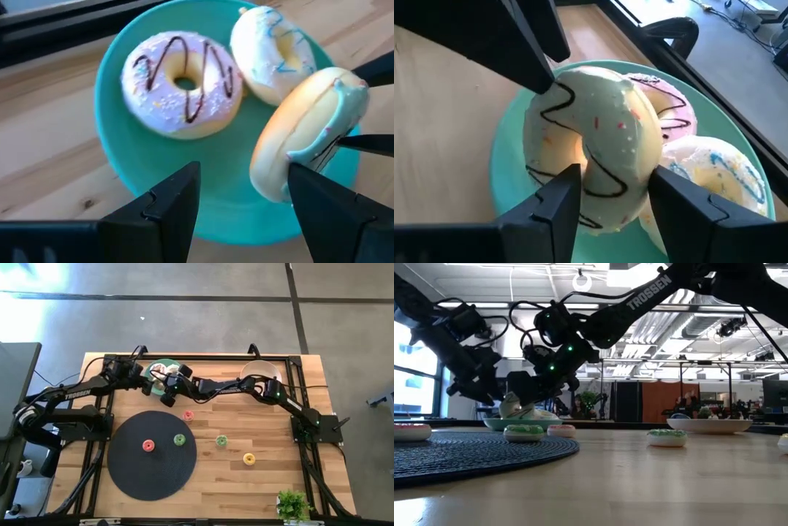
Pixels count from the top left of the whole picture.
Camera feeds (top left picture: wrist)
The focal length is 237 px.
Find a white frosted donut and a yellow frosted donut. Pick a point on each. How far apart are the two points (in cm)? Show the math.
White frosted donut: at (274, 53), depth ≈ 16.6 cm
Yellow frosted donut: at (307, 133), depth ≈ 10.0 cm
Gap in the image plane ≈ 5.7 cm
Depth gap = 16.6 − 10.0 = 6.6 cm
Straight-line distance = √(gap in the image plane² + depth gap²) = √(5.7² + 6.6²) = 8.7 cm
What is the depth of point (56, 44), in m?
0.17
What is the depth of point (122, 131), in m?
0.14
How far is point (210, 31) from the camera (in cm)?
20.5
